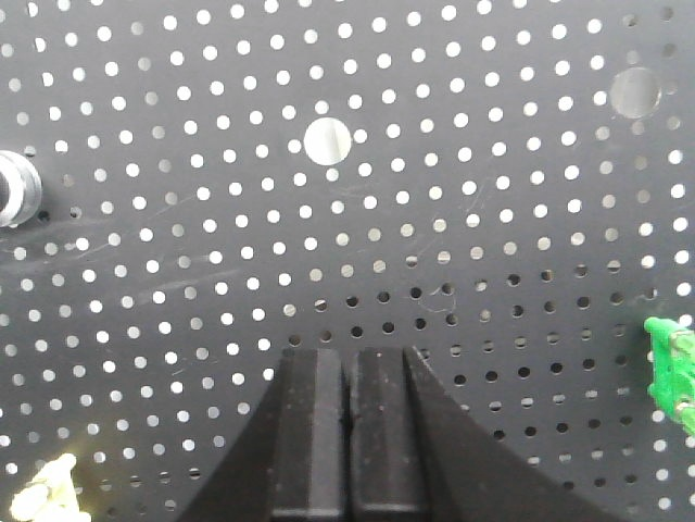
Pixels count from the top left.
Which of pixel x=312, y=358 and pixel x=49, y=457 is at the front, depth-wise?
pixel x=312, y=358
How long would a straight line from pixel x=312, y=358 to pixel x=231, y=224 be? [mm] Just the number.
161
How far is pixel x=231, y=224 from where the picture was taken? [mm] Just the number.
257
Report the depth value at pixel x=61, y=318. [mm] Just the number.
266
For this image, is the camera closer to pixel x=305, y=492 or not, when compared with pixel x=518, y=116? Write 1 for yes and 0 for no.
1
How far is pixel x=74, y=290 from me, looking through this camera? [mm] Just the number.
264
